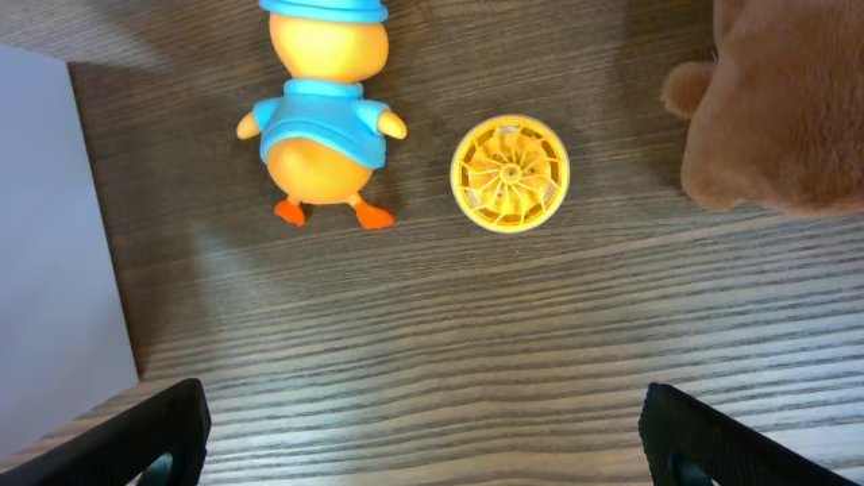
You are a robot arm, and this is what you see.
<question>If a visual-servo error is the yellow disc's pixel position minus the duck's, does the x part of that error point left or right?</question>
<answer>Right.</answer>
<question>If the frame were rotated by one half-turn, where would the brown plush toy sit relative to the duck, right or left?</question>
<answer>Left.</answer>
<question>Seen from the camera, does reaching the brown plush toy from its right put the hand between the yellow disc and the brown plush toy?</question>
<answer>No.</answer>
